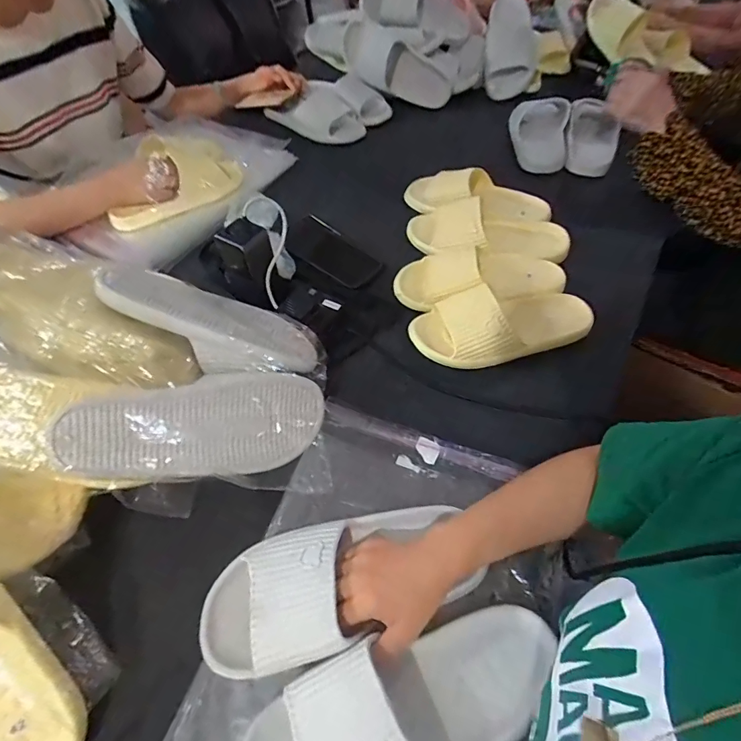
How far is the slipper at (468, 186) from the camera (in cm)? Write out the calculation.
Opposite edges: (403, 194), (550, 207)
Actual size parallel to the image plane ≈ 25.3 cm
Apparent size = √((550 − 403)² + (207 − 194)²) = 148 px
Focal length ≈ 420 px
Depth = focal length × actual size ÷ apparent size = 420 × 25.3 ÷ 148 = 71.8 cm
